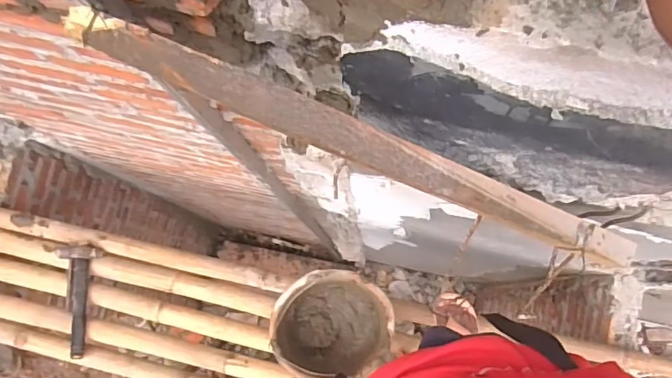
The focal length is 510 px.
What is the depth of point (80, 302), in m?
1.414
